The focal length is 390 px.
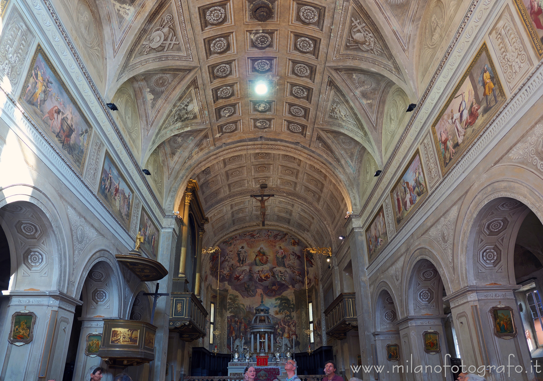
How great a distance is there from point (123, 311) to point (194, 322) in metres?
6.05

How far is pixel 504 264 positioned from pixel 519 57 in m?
4.33

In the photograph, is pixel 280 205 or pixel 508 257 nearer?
pixel 508 257

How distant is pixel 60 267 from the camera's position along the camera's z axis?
28.3 feet

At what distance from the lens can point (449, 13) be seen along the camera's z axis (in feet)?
32.9

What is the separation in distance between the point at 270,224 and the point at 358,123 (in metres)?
15.5

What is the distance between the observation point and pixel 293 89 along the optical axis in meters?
17.6

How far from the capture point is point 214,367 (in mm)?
28188

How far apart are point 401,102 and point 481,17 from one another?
5774mm

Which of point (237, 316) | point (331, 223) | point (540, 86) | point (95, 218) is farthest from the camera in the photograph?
point (237, 316)

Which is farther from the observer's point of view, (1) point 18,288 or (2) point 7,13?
(1) point 18,288

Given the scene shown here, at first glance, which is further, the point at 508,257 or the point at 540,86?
the point at 508,257

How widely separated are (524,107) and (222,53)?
1158cm

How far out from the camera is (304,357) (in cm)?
2962

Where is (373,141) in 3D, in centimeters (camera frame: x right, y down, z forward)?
(422, -202, 1603)

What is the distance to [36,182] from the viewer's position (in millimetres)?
7758

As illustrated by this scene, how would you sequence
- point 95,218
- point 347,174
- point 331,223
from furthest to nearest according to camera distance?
1. point 331,223
2. point 347,174
3. point 95,218

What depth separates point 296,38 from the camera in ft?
49.6

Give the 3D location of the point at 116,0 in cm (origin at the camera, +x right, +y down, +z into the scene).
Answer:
(-465, -569, 1164)

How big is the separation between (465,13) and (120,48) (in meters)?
9.71

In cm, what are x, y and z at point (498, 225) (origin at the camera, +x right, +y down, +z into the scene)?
(489, 75, 837)

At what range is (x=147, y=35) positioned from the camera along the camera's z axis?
42.3 feet

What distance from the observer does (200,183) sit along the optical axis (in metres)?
22.7
